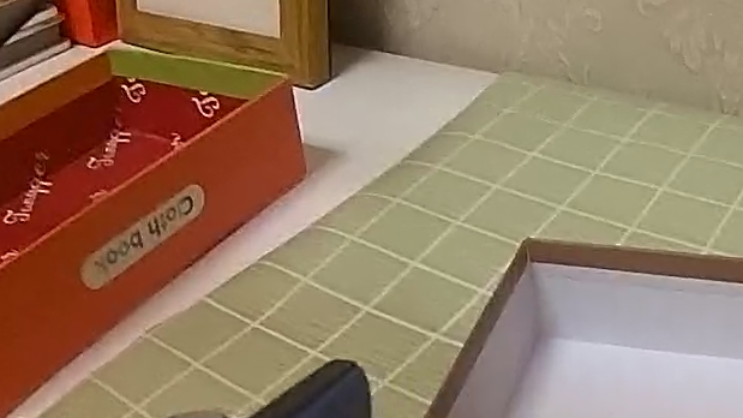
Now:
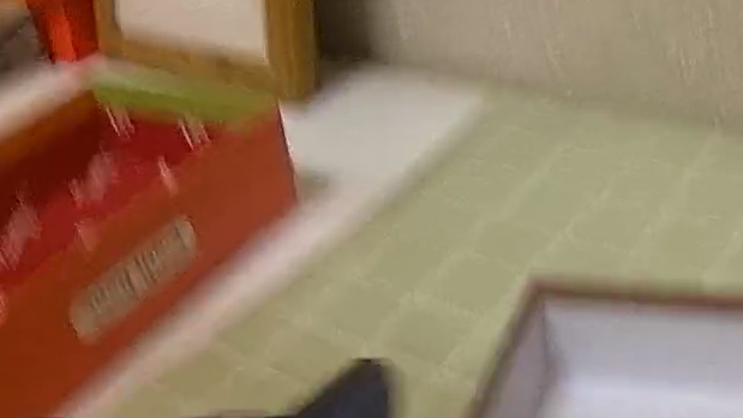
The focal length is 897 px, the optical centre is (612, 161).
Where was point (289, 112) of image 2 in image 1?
[301, 87]
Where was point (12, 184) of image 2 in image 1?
[29, 151]
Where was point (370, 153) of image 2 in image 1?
[377, 127]
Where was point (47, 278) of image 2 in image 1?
[60, 237]
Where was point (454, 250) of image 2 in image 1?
[455, 220]
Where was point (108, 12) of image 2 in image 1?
out of view
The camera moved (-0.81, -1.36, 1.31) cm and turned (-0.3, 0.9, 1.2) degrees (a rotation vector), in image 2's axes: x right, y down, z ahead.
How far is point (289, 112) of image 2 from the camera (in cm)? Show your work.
Same point in image 1: (301, 87)
Lens distortion: too large to triangulate
Depth by eye ≈ 55.9 cm
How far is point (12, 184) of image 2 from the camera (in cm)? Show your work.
Same point in image 1: (29, 151)
Lens distortion: too large to triangulate
Depth by eye ≈ 43.5 cm
